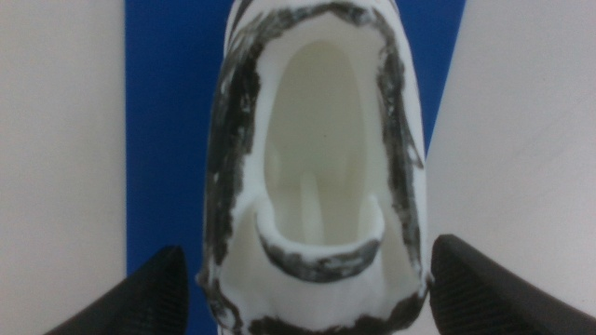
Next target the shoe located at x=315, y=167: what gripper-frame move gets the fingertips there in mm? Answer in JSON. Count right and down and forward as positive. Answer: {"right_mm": -1, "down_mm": -34, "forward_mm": -7}
